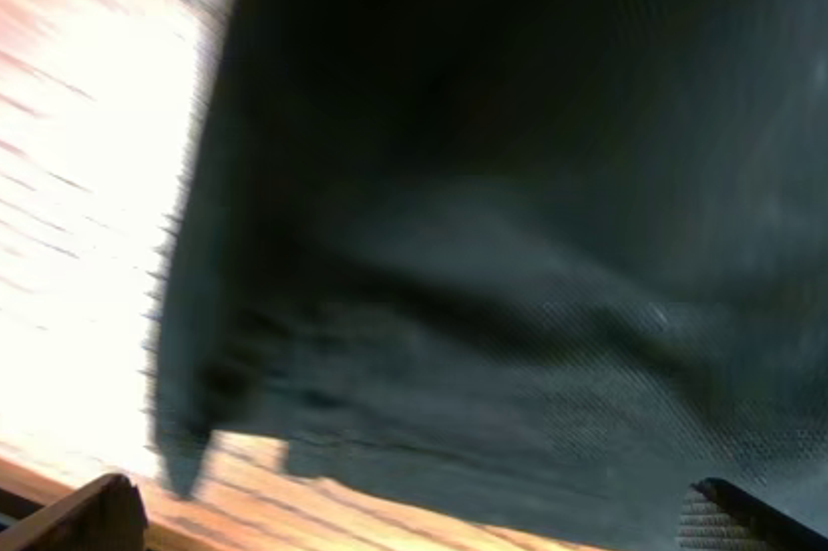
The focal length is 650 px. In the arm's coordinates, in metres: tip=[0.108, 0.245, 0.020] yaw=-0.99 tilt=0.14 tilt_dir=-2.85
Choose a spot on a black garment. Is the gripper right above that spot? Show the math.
Black garment: at (618, 239)
Spot straight below the gripper: (416, 380)
Error right in the image ≈ 0.031 m
Error up in the image ≈ 0.031 m
Image right, in the arm's axes = (cos(yaw), sin(yaw)) = (cos(-0.99), sin(-0.99)) = (0.549, -0.836)
Image up, in the arm's axes = (-sin(yaw), cos(yaw)) = (0.836, 0.549)
Move = error right × image right + error up × image up = 0.031 × (0.549, -0.836) + 0.031 × (0.836, 0.549) = (0.043, -0.009) m
Target = tip + move = (0.108, 0.245) + (0.043, -0.009) = (0.151, 0.236) m
Length of the move = √(0.043² + (-0.009)²) = 0.044 m
Lined up (within 0.02 m)? 0.044 ≥ 0.02, so no
